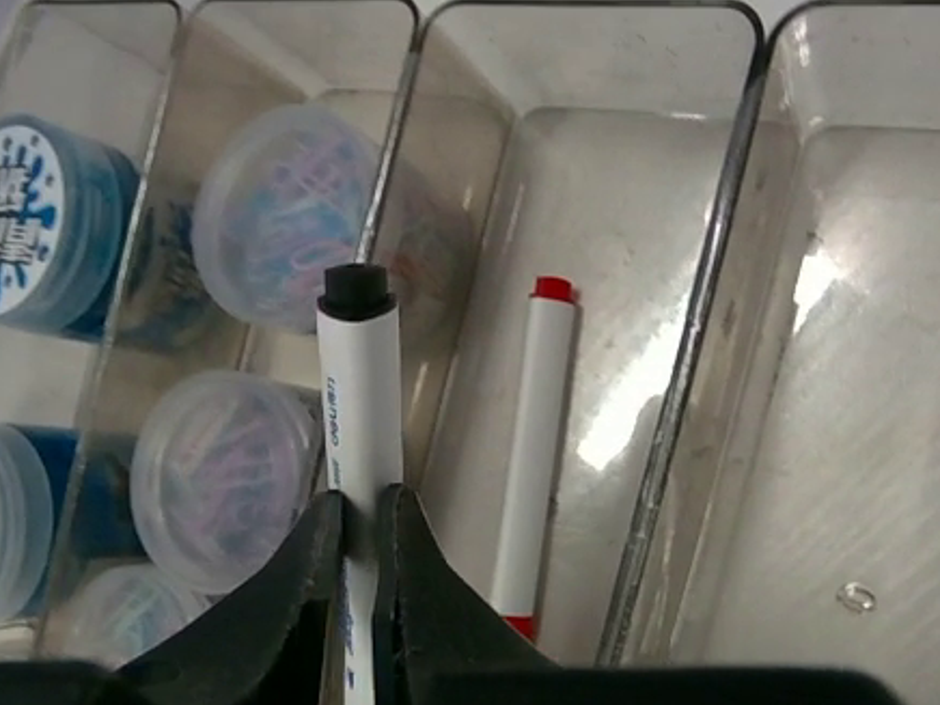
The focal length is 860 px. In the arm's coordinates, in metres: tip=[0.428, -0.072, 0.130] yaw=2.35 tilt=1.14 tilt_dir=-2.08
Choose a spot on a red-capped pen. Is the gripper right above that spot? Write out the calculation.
Red-capped pen: at (531, 451)
Going straight down, the gripper lands at: (368, 513)
Offset right in the image ≈ -0.009 m (measured in the arm's xy plane; from this camera angle, the point appears right of the landing spot)
Offset up in the image ≈ 0.023 m
Image right, in the arm's axes = (cos(yaw), sin(yaw)) = (cos(2.35), sin(2.35)) = (-0.703, 0.711)
Image up, in the arm's axes = (-sin(yaw), cos(yaw)) = (-0.711, -0.703)
Move = offset right × image right + offset up × image up = -0.009 × (-0.703, 0.711) + 0.023 × (-0.711, -0.703) = (-0.010, -0.023) m
Goal = tip + move = (0.428, -0.072) + (-0.010, -0.023) = (0.418, -0.095) m
Distance to move = √((-0.010)² + (-0.023)²) = 0.025 m
Lined up (within 0.02 m)? 0.025 ≥ 0.02, so no
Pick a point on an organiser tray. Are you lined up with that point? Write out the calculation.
Organiser tray: at (589, 14)
Going straight down, the gripper lands at: (368, 513)
Offset right in the image ≈ 0.033 m
Offset up in the image ≈ 0.108 m
Image right, in the arm's axes = (cos(yaw), sin(yaw)) = (cos(2.35), sin(2.35)) = (-0.703, 0.711)
Image up, in the arm's axes = (-sin(yaw), cos(yaw)) = (-0.711, -0.703)
Move = offset right × image right + offset up × image up = 0.033 × (-0.703, 0.711) + 0.108 × (-0.711, -0.703) = (-0.100, -0.052) m
Goal = tip + move = (0.428, -0.072) + (-0.100, -0.052) = (0.328, -0.124) m
Distance to move = √((-0.100)² + (-0.052)²) = 0.113 m
Lined up (within 0.02 m)? 0.113 ≥ 0.02, so no
